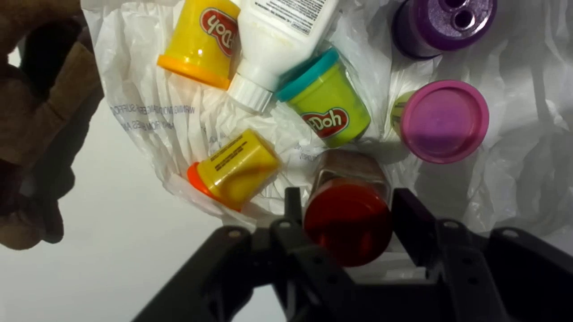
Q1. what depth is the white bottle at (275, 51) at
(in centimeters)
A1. Approx. 21.8 centimeters.

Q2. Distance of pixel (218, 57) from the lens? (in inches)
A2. Approx. 8.7 inches.

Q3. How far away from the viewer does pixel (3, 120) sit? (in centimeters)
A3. Approx. 21.9 centimeters.

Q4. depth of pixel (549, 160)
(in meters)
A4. Approx. 0.212 meters.

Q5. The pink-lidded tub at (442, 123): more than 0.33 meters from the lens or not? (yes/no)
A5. No.

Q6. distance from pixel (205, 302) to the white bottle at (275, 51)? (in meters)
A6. Approx. 0.172 meters.

